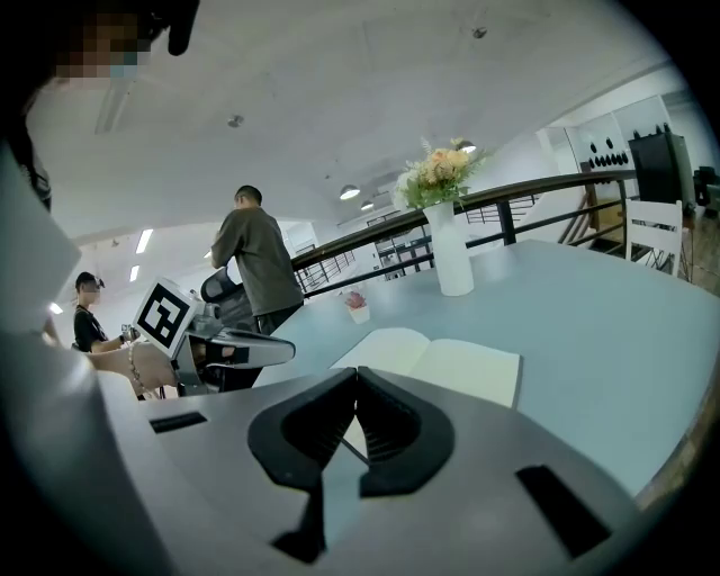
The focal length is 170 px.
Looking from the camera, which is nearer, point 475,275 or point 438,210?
point 438,210

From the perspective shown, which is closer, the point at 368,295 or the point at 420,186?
the point at 420,186

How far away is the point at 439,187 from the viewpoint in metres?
0.328

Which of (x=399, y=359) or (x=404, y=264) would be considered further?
(x=404, y=264)

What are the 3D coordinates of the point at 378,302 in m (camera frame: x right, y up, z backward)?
(0.056, -0.063, -0.563)

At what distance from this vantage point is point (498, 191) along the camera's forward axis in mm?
632

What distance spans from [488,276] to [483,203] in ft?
1.575

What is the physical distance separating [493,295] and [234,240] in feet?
3.328

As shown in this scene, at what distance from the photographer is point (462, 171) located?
27.2cm

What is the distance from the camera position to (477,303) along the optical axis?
1.123 ft

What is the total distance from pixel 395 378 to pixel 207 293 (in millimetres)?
1355

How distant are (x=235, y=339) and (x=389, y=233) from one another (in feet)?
2.506

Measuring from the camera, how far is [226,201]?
2.250m

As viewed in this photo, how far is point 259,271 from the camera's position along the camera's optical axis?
74.1 cm

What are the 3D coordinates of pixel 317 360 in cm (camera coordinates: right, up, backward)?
(-10.1, -17.7, -36.3)

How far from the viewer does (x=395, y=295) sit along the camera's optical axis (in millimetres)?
570

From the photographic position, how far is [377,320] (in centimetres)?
45.1

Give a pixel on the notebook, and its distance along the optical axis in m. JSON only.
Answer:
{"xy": [450, 366], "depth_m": 0.215}
